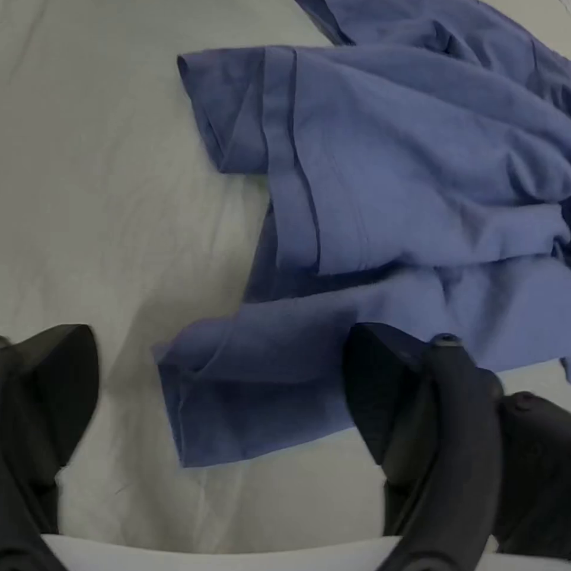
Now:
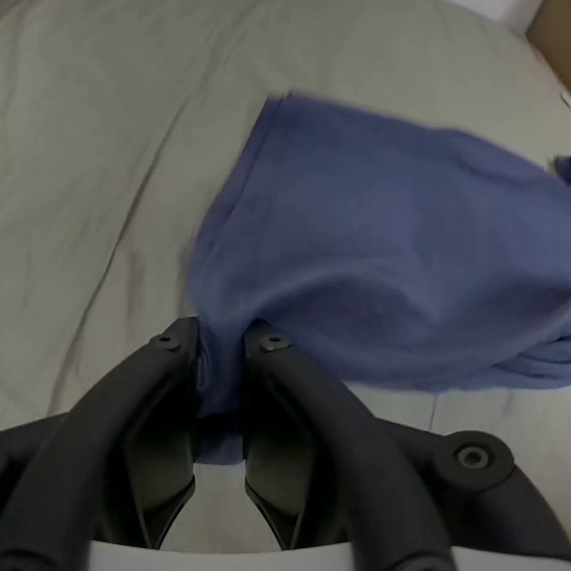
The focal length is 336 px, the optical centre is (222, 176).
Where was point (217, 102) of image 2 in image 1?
out of view
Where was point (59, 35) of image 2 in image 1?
out of view
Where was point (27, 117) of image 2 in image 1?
out of view
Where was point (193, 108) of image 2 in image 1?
out of view
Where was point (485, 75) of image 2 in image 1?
out of view
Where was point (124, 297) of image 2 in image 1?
[10, 28]
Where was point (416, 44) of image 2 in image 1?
out of view
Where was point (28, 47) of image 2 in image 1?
out of view
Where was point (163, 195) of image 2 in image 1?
out of view
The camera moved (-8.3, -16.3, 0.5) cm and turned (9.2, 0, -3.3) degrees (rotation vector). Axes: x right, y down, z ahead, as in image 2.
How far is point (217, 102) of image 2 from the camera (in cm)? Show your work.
In image 1: out of view, so can't triangulate
Estimated depth ≈ 33.0 cm
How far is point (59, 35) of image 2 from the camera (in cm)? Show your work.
In image 1: out of view, so can't triangulate
Estimated depth ≈ 40.1 cm
